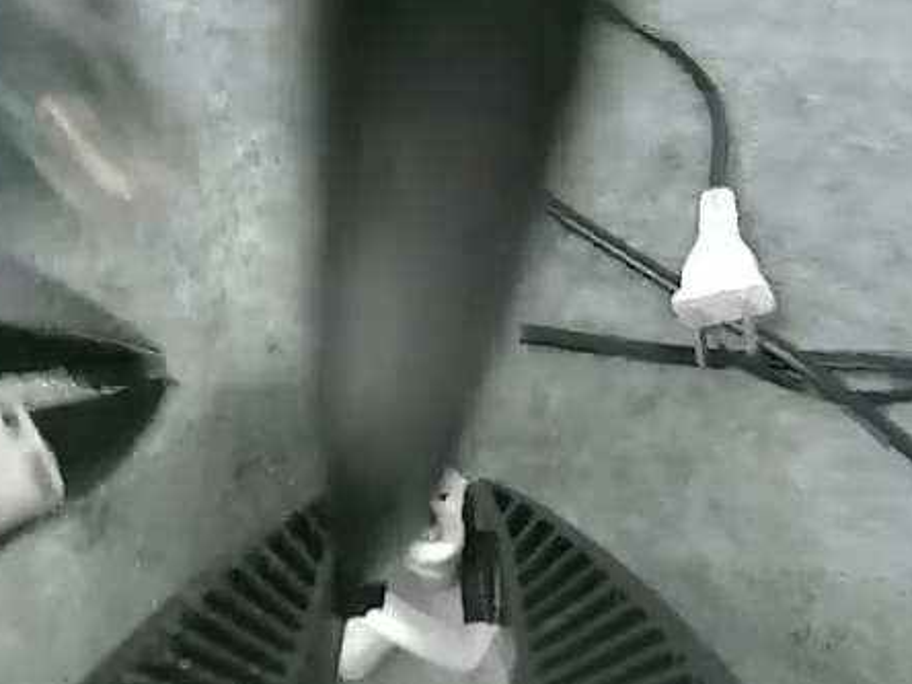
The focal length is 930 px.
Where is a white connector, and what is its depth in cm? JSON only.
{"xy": [724, 288], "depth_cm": 24.4}
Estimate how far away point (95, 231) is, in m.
0.303
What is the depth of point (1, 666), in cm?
22.9
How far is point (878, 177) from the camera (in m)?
0.269
